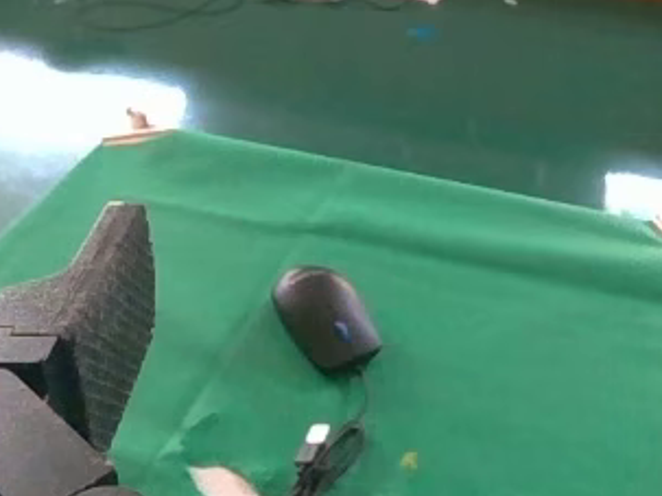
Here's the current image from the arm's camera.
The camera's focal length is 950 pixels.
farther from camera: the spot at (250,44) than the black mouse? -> yep
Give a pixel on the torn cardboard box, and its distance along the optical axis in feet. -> This photo doesn't show any torn cardboard box.
